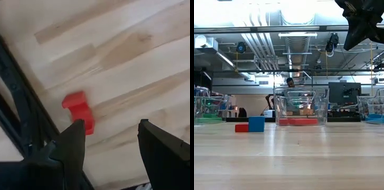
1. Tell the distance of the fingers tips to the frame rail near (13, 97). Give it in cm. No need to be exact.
18 cm away.
